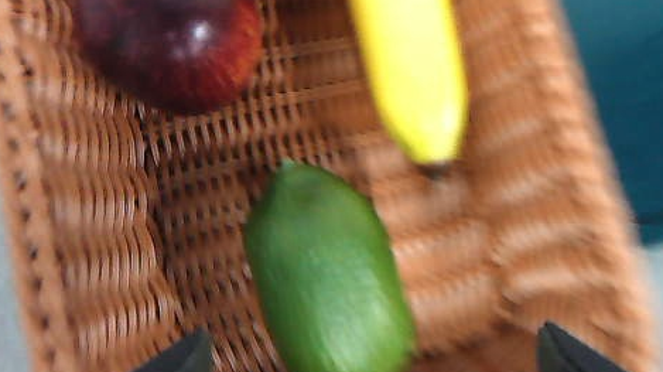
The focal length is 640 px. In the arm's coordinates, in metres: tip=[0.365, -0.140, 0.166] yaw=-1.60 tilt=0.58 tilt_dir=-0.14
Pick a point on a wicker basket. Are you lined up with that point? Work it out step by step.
Wicker basket: at (26, 202)
Spot straight below the gripper: (360, 339)
Offset right in the picture ~ -0.106 m
Offset up in the picture ~ 0.042 m
Picture right, in the arm's axes = (cos(yaw), sin(yaw)) = (cos(-1.60), sin(-1.60)) = (-0.029, -1.000)
Picture up, in the arm's axes = (-sin(yaw), cos(yaw)) = (1.000, -0.029)
Move = offset right * picture right + offset up * picture up = -0.106 * (-0.029, -1.000) + 0.042 * (1.000, -0.029) = (0.045, 0.105) m
Target = tip + move = (0.365, -0.140) + (0.045, 0.105) = (0.410, -0.035) m
Length of the move = sqrt(0.045**2 + 0.105**2) = 0.114 m
Lined up (within 0.02 m)? 0.114 >= 0.02, so no
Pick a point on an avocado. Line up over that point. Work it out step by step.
Avocado: at (330, 283)
Spot straight below the gripper: (360, 339)
Offset right in the picture ~ -0.011 m
Offset up in the picture ~ 0.018 m
Picture right, in the arm's axes = (cos(yaw), sin(yaw)) = (cos(-1.60), sin(-1.60)) = (-0.029, -1.000)
Picture up, in the arm's axes = (-sin(yaw), cos(yaw)) = (1.000, -0.029)
Move = offset right * picture right + offset up * picture up = -0.011 * (-0.029, -1.000) + 0.018 * (1.000, -0.029) = (0.018, 0.010) m
Target = tip + move = (0.365, -0.140) + (0.018, 0.010) = (0.383, -0.130) m
Length of the move = sqrt(0.018**2 + 0.010**2) = 0.021 m
Already lined up (within 0.02 m)? 0.021 >= 0.02, so no
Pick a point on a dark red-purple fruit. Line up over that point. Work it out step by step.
Dark red-purple fruit: at (167, 23)
Spot straight below the gripper: (360, 339)
Offset right in the picture ~ -0.065 m
Offset up in the picture ~ 0.102 m
Picture right, in the arm's axes = (cos(yaw), sin(yaw)) = (cos(-1.60), sin(-1.60)) = (-0.029, -1.000)
Picture up, in the arm's axes = (-sin(yaw), cos(yaw)) = (1.000, -0.029)
Move = offset right * picture right + offset up * picture up = -0.065 * (-0.029, -1.000) + 0.102 * (1.000, -0.029) = (0.104, 0.062) m
Target = tip + move = (0.365, -0.140) + (0.104, 0.062) = (0.469, -0.078) m
Length of the move = sqrt(0.104**2 + 0.062**2) = 0.121 m
Already lined up (within 0.02 m)? 0.121 >= 0.02, so no
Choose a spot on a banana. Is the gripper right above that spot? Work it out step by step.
Banana: at (399, 7)
Spot straight below the gripper: (360, 339)
Offset right in the picture ~ 0.014 m
Offset up in the picture ~ 0.122 m
Picture right, in the arm's axes = (cos(yaw), sin(yaw)) = (cos(-1.60), sin(-1.60)) = (-0.029, -1.000)
Picture up, in the arm's axes = (-sin(yaw), cos(yaw)) = (1.000, -0.029)
Move = offset right * picture right + offset up * picture up = 0.014 * (-0.029, -1.000) + 0.122 * (1.000, -0.029) = (0.122, -0.018) m
Target = tip + move = (0.365, -0.140) + (0.122, -0.018) = (0.487, -0.158) m
Length of the move = sqrt(0.122**2 + (-0.018)**2) = 0.123 m
Lined up (within 0.02 m)? 0.123 >= 0.02, so no
